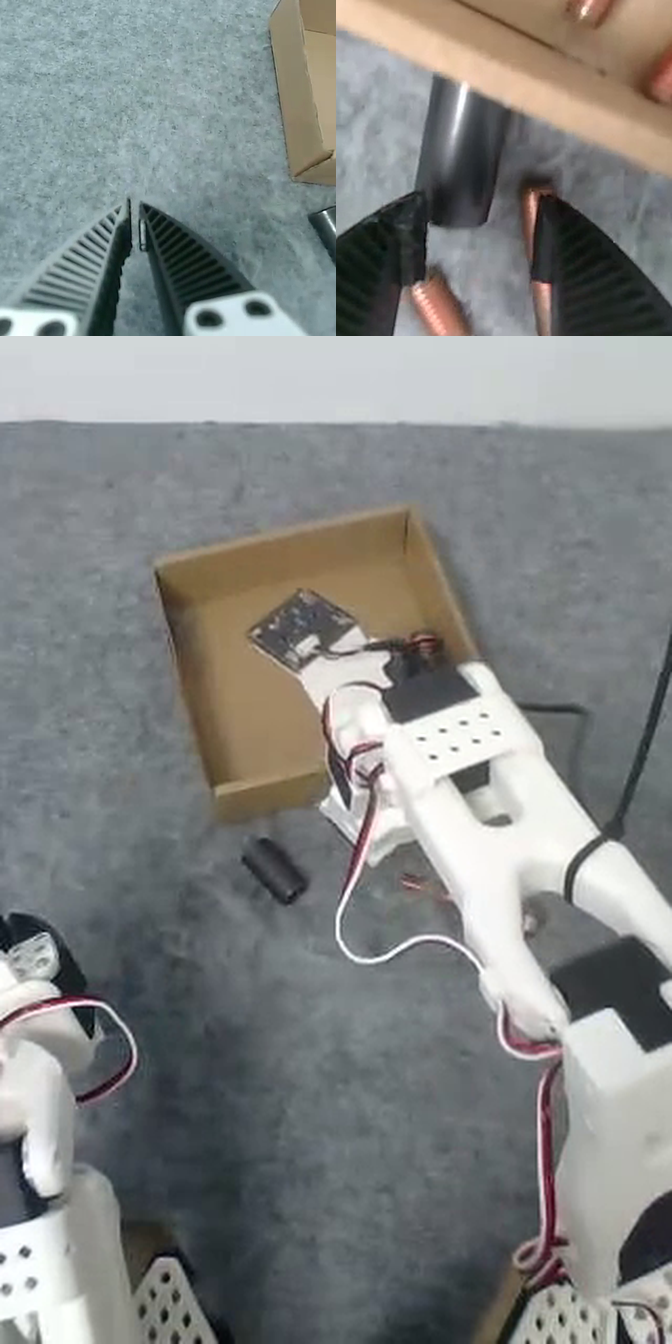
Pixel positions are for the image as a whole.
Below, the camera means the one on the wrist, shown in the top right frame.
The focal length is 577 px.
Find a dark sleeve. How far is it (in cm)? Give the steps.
Location: (464, 152)
Endpoints: (420, 147), (499, 161)
Apparent size = sqrt((499 - 420)^2 + (161 - 147)^2) = 80 px
Actual size ≈ 1.9 cm
Distance from the camera = focal length * actual size / apparent size = 577 * 1.9 / 80 = 13.7 cm
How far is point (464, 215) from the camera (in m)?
0.135
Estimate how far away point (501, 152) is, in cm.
13.9
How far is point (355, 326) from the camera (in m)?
0.091
